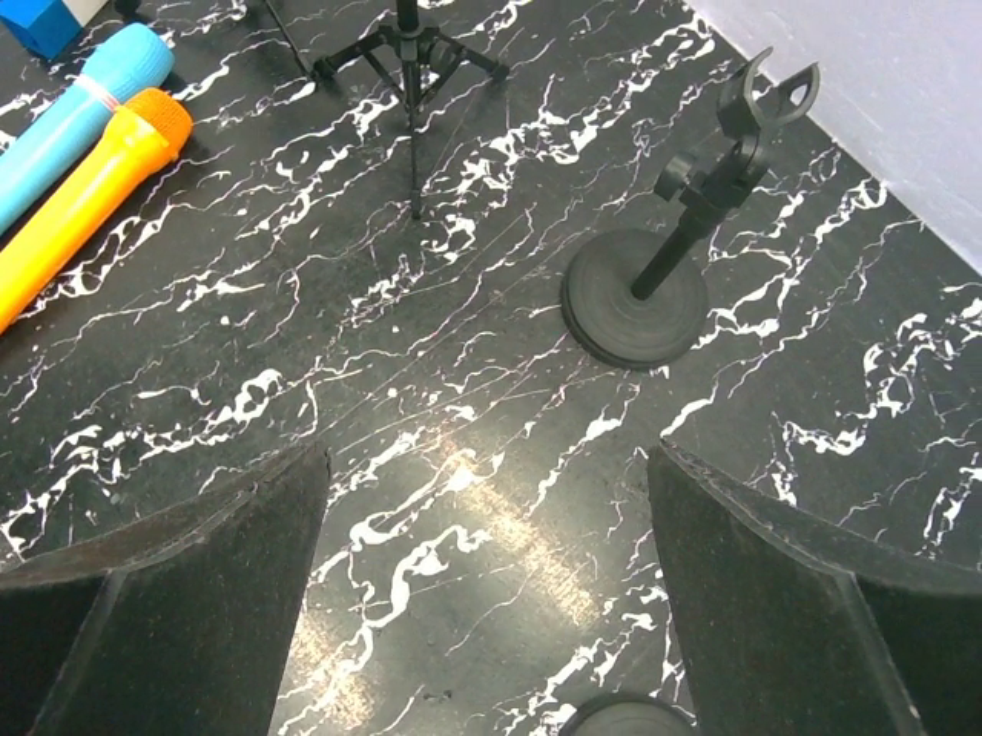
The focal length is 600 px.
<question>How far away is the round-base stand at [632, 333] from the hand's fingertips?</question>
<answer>0.326 m.</answer>
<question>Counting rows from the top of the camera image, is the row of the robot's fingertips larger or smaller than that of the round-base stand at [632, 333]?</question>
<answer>Larger.</answer>
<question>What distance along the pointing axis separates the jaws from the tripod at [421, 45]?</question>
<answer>0.374 m.</answer>
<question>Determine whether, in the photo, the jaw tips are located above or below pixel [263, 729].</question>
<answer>Above.</answer>
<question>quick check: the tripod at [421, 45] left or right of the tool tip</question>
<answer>Left.</answer>
